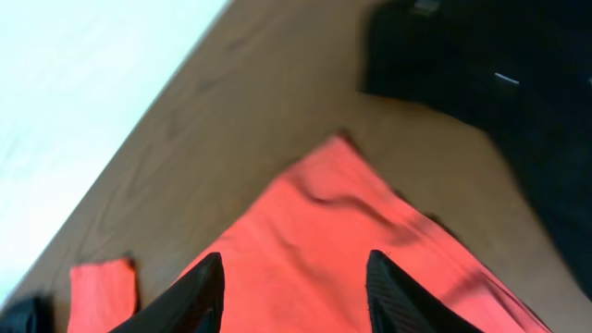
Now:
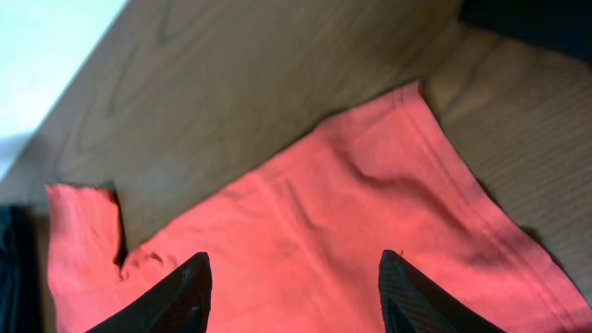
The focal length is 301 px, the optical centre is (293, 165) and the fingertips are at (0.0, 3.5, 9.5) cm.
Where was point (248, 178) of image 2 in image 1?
[239, 222]
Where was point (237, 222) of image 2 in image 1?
[233, 259]
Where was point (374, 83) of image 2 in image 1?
[314, 138]
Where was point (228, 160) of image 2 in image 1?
[222, 213]
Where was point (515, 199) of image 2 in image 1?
[417, 196]
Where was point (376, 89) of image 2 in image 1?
[316, 140]
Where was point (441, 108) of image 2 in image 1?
[360, 146]
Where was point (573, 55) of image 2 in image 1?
[432, 104]
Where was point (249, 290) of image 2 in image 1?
[246, 314]
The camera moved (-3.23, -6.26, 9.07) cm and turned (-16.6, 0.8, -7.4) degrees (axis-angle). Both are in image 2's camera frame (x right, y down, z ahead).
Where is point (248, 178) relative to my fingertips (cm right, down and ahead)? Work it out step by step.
In image 1: (239, 222)
Lens distortion: small
With the camera's turn undone = (239, 222) rotated by (16.6, -0.8, 7.4) degrees = (234, 127)
Parallax in y = 127 - 178 = -51 px
Pixels from centre = 127 - 165 = -38 px
Depth = (focal length · move down - pixels from centre · move ahead) / parallax = (301 · (-6.26) - (-38) · 9.07) / (-51) = (-1884.26 - (-344.66)) / (-51) = -1539.6 / (-51) = 30.2 cm
Right of the camera = (x - centre x) · depth / focal length = (248 - 293) · 30.2 / 301 = -4.5 cm
Down from the camera = (y - centre y) · depth / focal length = (178 - 165) · 30.2 / 301 = 1.3 cm
Offset = (right, down, depth) - fingertips = (-4.5, 1.3, 30.2) - (0.0, 3.5, 9.5) = (-4.5, -2.2, 20.7) cm
Between the fingers? no
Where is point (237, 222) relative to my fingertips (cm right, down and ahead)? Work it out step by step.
In image 1: (233, 259)
Lens distortion: small
With the camera's turn undone = (233, 259) rotated by (16.6, -0.8, 7.4) degrees = (226, 161)
Parallax in y = 161 - 222 = -61 px
Pixels from centre = 161 - 165 = -4 px
Depth = (focal length · move down - pixels from centre · move ahead) / parallax = (301 · (-6.26) - (-4) · 9.07) / (-61) = (-1884.26 - (-36.28)) / (-61) = -1847.98 / (-61) = 30.3 cm
Right of the camera = (x - centre x) · depth / focal length = (237 - 293) · 30.3 / 301 = -5.6 cm
Down from the camera = (y - centre y) · depth / focal length = (222 - 165) · 30.3 / 301 = 5.7 cm
Offset = (right, down, depth) - fingertips = (-5.6, 5.7, 30.3) - (0.0, 3.5, 9.5) = (-5.6, 2.2, 20.8) cm
Between the fingers? no
